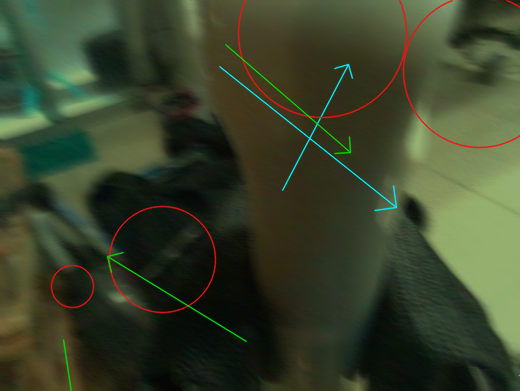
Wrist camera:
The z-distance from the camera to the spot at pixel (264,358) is 7.3 cm.
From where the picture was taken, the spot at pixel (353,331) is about 6.7 cm away.
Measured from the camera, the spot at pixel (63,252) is 80.8 cm away.
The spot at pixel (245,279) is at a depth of 6.5 cm.
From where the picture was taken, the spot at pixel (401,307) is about 6.3 cm away.
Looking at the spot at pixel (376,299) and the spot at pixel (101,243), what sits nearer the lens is the spot at pixel (376,299).
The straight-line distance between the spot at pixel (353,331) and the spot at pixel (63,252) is 83.8 cm.
